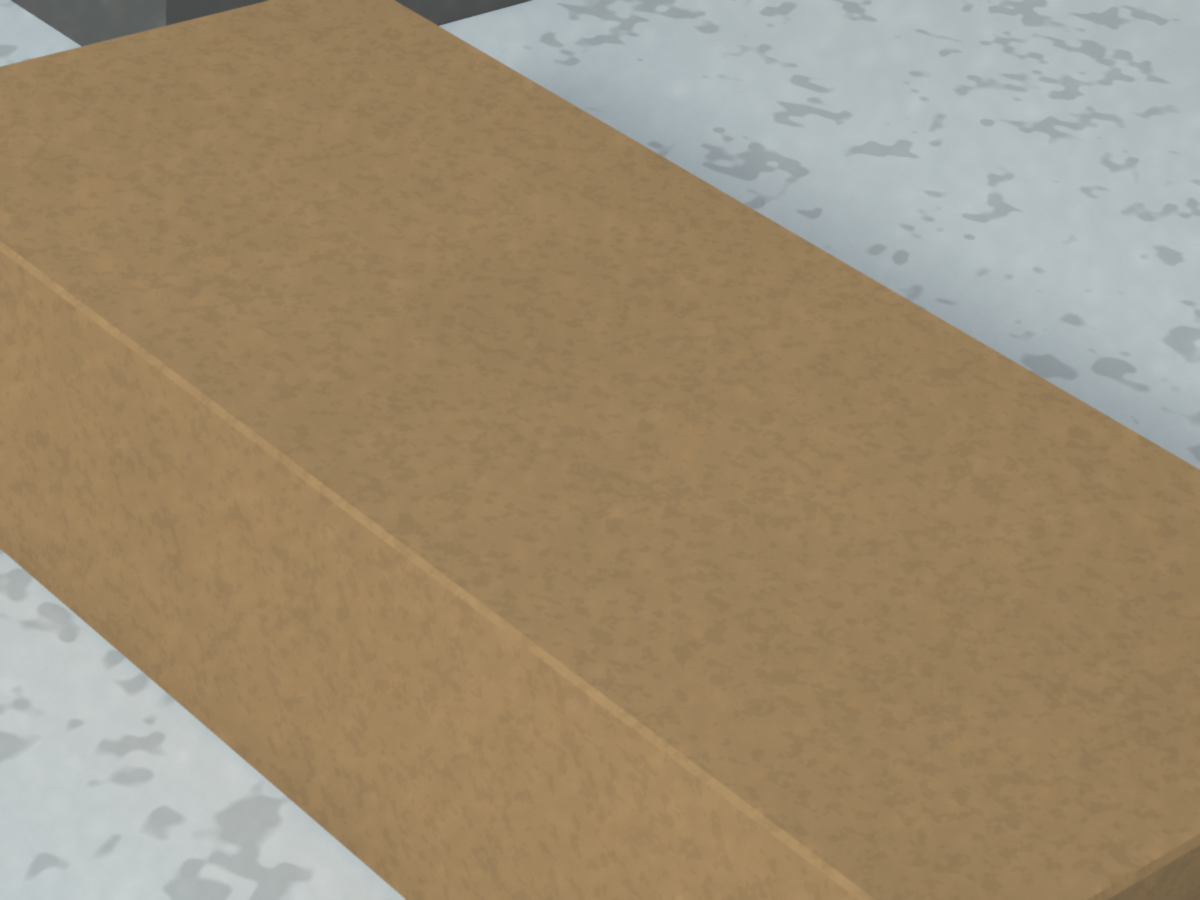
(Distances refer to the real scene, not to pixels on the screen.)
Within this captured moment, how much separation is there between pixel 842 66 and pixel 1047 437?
24.2cm

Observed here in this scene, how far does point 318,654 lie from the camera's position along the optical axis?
40.2 centimetres

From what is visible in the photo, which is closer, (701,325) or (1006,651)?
(1006,651)

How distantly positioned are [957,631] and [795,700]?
0.090 ft

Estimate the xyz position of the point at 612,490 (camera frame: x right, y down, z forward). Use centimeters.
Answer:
(0.2, 0.5, 39.6)

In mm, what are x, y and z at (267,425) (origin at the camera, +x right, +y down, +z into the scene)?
(-44, -3, 401)

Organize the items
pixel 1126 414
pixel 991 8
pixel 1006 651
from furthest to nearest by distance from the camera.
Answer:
pixel 991 8, pixel 1126 414, pixel 1006 651

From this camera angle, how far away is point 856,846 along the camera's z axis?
1.111 ft

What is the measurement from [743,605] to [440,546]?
0.127 feet

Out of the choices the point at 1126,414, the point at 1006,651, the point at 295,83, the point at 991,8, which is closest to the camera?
the point at 1006,651

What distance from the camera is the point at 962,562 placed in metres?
0.390

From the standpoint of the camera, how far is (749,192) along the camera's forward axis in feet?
1.943

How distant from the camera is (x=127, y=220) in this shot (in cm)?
44.5

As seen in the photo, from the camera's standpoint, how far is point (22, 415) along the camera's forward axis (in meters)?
0.445

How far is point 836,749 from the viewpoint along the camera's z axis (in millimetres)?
353

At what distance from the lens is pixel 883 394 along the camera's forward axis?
0.424 meters

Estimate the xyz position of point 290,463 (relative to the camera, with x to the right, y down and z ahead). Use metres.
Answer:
(-0.040, 0.002, 0.394)

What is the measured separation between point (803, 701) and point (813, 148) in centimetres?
26.8

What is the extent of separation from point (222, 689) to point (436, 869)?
0.047m

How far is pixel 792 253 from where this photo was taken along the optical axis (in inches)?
18.00

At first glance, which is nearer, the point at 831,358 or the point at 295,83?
the point at 831,358

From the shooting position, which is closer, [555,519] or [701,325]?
[555,519]

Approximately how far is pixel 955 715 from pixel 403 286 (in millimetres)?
117
